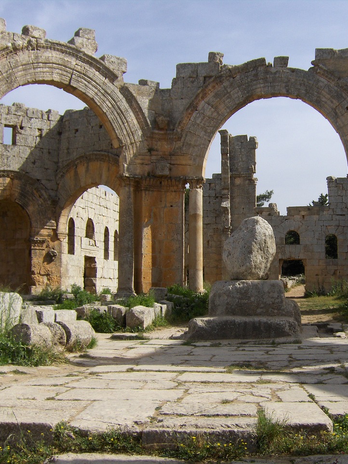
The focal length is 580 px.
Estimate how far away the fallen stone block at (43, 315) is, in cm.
797.7
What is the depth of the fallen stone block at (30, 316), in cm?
719.5
